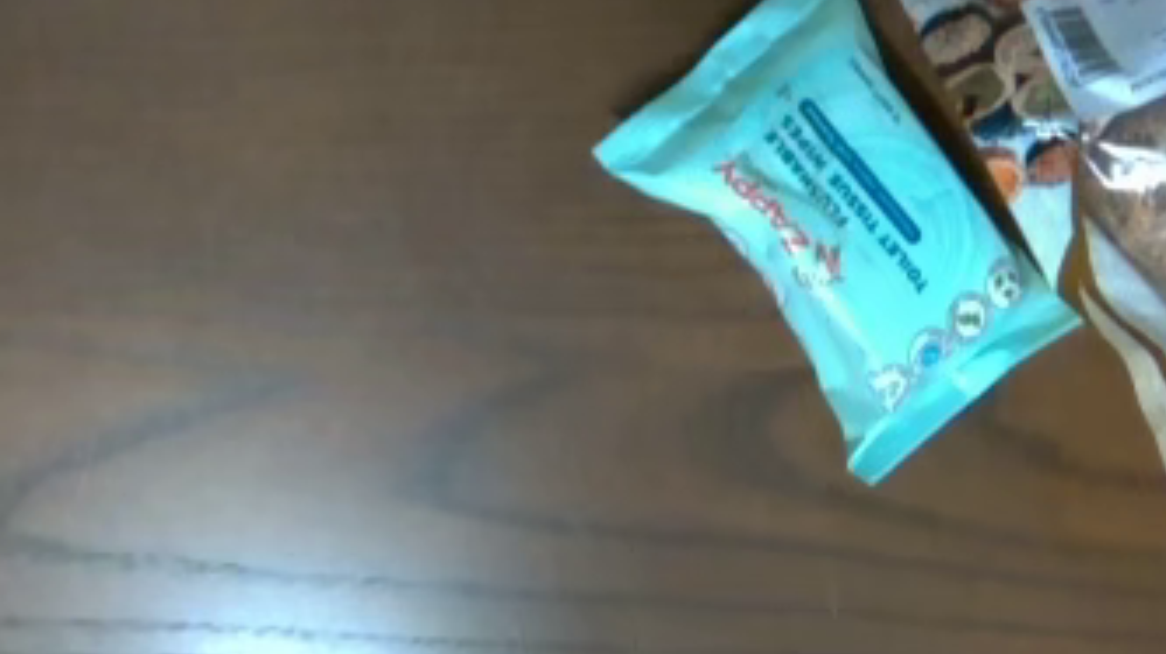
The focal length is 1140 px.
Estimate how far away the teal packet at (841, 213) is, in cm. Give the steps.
Physical size: about 12.3 cm
Endpoints: (711, 54), (986, 390)
Size in pixels = sqrt((986 - 711)^2 + (390 - 54)^2) = 434 px
Distance = focal length * physical size / size in pixels = 1140 * 12.3 / 434 = 32.3 cm
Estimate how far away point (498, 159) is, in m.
0.34
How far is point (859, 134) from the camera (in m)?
0.31
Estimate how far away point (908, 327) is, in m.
0.31
